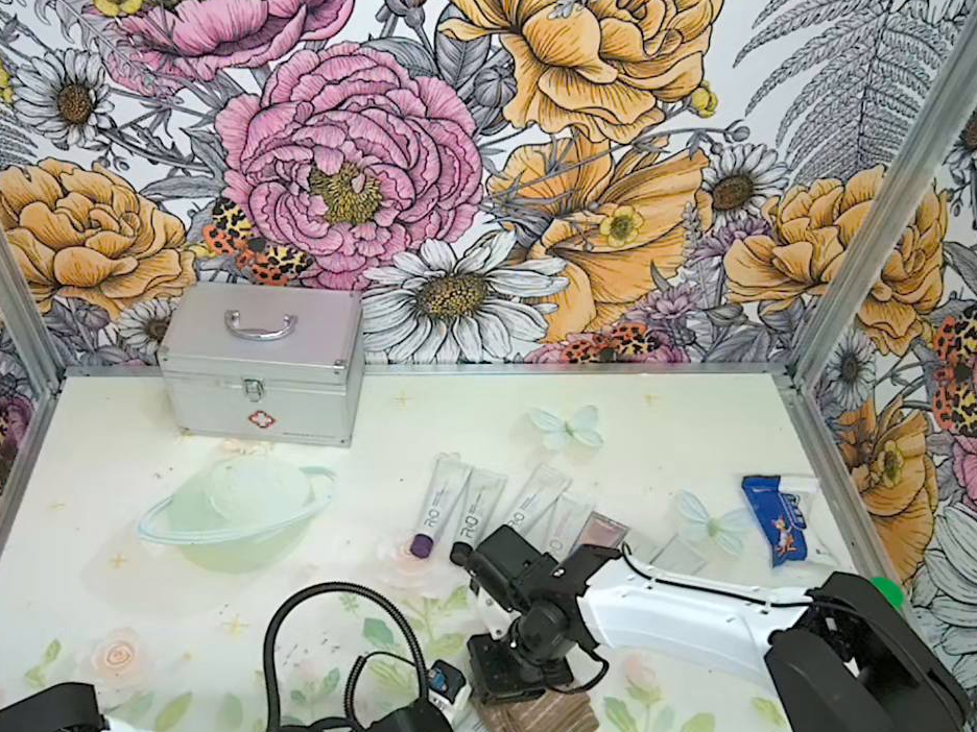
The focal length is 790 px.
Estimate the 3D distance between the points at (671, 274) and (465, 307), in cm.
29.9
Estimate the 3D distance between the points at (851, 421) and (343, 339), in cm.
75.8
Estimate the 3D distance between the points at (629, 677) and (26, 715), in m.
0.669
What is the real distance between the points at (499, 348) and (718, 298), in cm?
33.2
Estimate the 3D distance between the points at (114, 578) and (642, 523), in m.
0.691
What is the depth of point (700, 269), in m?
1.138
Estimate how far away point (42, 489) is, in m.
1.104
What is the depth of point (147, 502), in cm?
109.1
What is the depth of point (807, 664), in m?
0.475
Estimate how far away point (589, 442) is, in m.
1.158
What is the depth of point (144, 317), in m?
1.203
